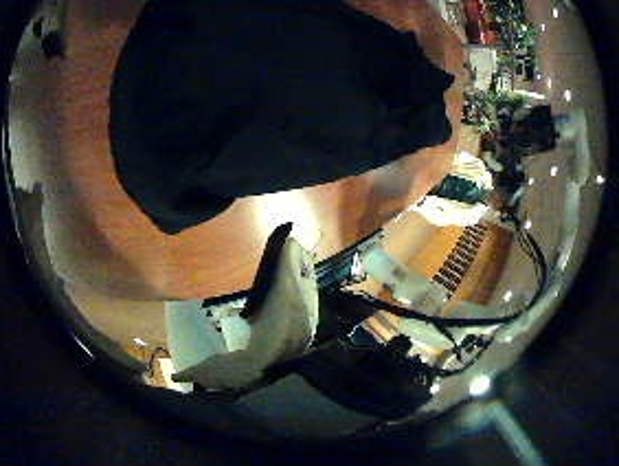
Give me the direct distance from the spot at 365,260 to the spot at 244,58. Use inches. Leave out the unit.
23.7
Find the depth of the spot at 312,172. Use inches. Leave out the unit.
7.4
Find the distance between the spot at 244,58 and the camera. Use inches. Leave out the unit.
3.4
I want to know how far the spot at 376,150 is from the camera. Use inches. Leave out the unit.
9.3
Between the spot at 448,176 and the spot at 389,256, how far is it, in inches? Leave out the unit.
33.7
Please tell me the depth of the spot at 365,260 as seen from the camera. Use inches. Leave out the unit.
22.7
